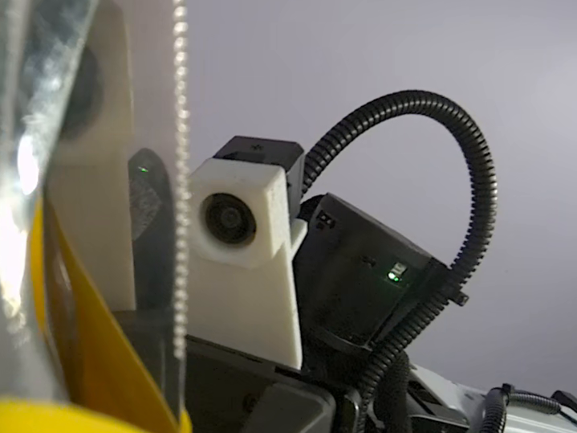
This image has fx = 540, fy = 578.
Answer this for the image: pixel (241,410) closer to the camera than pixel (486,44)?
Yes.
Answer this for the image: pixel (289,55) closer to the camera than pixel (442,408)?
No.
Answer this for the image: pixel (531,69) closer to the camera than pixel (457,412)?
No.
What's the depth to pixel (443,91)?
Roughly 0.761 meters.
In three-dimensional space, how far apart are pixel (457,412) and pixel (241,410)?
Roughly 0.184 meters.
